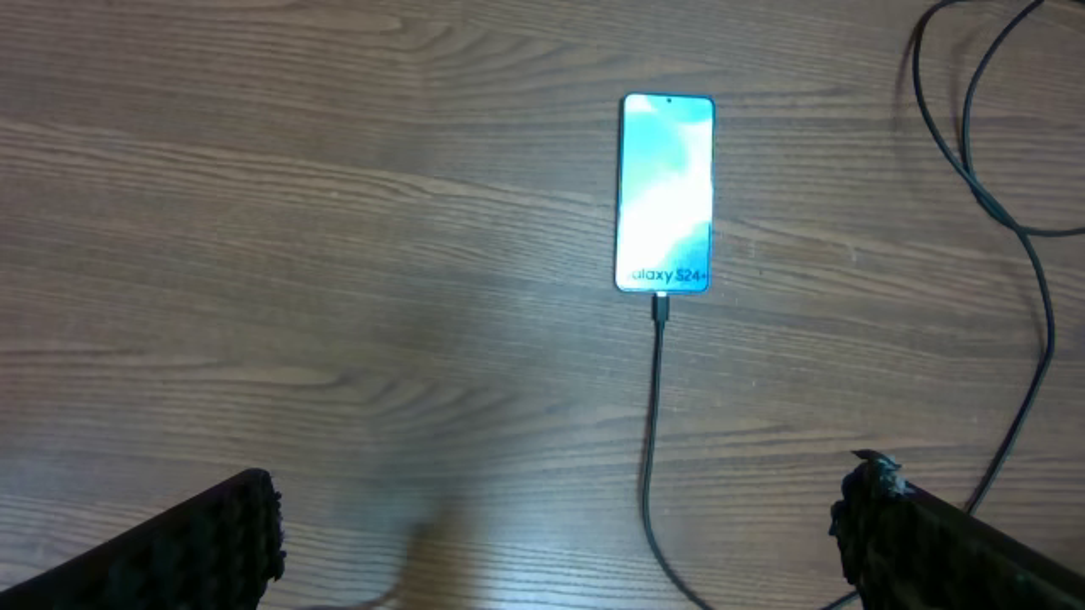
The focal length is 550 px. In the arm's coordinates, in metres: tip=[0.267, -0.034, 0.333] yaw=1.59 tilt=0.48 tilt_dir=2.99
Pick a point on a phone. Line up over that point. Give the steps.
Phone: at (668, 121)
Going straight down, the gripper lands at: (504, 354)
Offset right in the image ≈ 0.129 m
Offset up in the image ≈ 0.187 m
Image right, in the arm's axes = (cos(yaw), sin(yaw)) = (cos(1.59), sin(1.59)) = (-0.019, 1.000)
Image up, in the arm's axes = (-sin(yaw), cos(yaw)) = (-1.000, -0.019)
Move = offset right × image right + offset up × image up = 0.129 × (-0.019, 1.000) + 0.187 × (-1.000, -0.019) = (-0.189, 0.125) m
New position = tip + move = (0.267, -0.034) + (-0.189, 0.125) = (0.078, 0.091) m
Length of the move = √((-0.189)² + 0.125²) = 0.227 m
Lined up to begin with (within 0.02 m)? 0.227 ≥ 0.02, so no
